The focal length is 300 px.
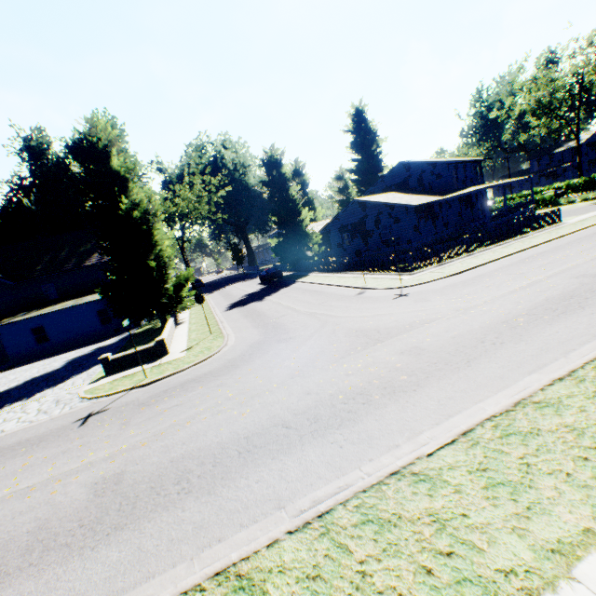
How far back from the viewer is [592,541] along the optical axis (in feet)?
10.1

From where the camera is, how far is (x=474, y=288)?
12.9 meters

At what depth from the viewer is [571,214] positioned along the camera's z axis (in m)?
27.5

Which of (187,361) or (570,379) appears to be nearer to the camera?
(570,379)

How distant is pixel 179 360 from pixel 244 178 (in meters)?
55.8

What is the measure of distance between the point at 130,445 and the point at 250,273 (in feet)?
189

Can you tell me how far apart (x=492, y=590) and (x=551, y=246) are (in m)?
19.8

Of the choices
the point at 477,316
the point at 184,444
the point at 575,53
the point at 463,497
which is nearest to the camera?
the point at 463,497

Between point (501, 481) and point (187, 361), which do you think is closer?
point (501, 481)

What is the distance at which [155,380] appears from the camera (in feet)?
38.1

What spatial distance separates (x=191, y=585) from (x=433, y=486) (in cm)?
335

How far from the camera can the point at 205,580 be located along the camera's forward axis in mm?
3678

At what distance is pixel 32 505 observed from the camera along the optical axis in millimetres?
6141

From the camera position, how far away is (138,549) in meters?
4.48

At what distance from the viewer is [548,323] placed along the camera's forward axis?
812 centimetres

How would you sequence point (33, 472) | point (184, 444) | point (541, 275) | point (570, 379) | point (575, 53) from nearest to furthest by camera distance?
point (570, 379)
point (184, 444)
point (33, 472)
point (541, 275)
point (575, 53)

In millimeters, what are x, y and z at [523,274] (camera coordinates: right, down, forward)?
(9934, -1045, 13109)

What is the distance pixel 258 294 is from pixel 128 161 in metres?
14.8

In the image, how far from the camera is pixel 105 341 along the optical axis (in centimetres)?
2466

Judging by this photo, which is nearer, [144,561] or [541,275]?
[144,561]

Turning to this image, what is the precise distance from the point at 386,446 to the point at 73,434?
9.16m

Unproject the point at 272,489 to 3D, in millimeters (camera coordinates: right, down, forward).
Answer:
(-426, 3183, 4957)

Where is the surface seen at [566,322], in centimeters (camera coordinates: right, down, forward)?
(714, 66, 792)
